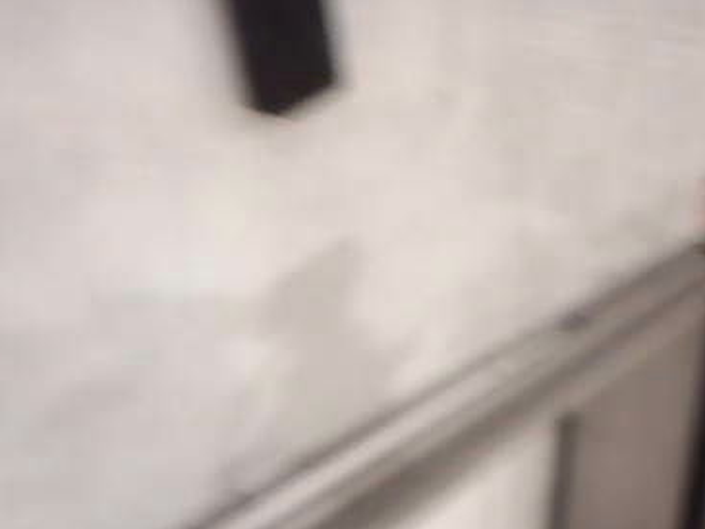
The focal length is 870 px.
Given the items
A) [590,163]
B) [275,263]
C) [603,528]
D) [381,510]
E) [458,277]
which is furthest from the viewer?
[603,528]

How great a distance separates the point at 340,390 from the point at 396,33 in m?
0.236

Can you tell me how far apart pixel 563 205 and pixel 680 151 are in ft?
0.788

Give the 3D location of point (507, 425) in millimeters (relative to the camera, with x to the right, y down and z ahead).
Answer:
(124, 129, 689)

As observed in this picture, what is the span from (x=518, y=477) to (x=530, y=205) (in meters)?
0.881

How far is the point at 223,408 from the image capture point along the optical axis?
0.523 m

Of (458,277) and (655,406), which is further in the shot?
(655,406)

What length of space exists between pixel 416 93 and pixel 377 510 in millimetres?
278

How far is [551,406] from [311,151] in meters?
0.332

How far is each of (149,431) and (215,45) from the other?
208 millimetres

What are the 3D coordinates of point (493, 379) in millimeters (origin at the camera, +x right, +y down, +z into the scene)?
(121, 99, 743)

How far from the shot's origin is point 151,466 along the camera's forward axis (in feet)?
1.624

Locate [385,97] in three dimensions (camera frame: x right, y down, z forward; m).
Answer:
(0.021, -0.103, 0.550)

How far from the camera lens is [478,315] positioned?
70.7 centimetres

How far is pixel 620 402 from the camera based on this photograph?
4.663ft

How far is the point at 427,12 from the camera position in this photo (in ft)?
1.831

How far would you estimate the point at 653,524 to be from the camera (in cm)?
141.5

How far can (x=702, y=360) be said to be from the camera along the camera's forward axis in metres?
1.253

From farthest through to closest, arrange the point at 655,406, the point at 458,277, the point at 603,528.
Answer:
the point at 603,528 > the point at 655,406 > the point at 458,277

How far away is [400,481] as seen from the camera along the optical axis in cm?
61.8

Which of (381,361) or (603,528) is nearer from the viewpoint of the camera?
(381,361)

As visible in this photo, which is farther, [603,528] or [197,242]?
[603,528]

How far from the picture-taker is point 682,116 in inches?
35.20
